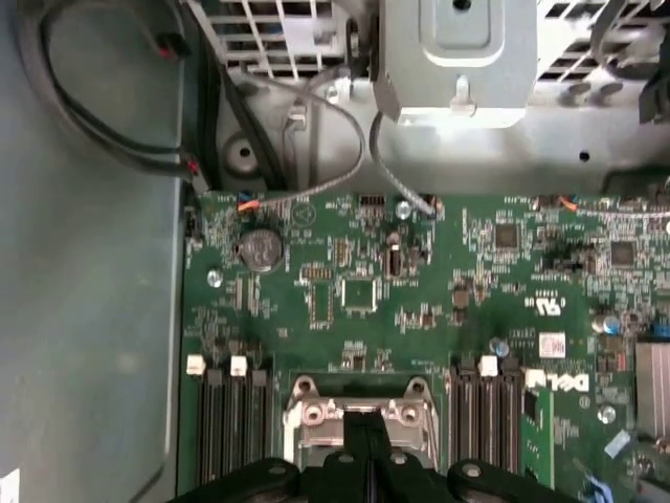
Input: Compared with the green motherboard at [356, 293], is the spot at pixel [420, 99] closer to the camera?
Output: yes
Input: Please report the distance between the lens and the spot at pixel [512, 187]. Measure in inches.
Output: 8.8 inches
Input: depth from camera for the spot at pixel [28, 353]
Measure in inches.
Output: 4.3 inches
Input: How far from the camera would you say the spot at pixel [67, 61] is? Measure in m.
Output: 0.122 meters
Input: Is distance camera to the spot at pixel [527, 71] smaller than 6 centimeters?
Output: no
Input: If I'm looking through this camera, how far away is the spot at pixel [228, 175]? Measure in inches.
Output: 9.0 inches
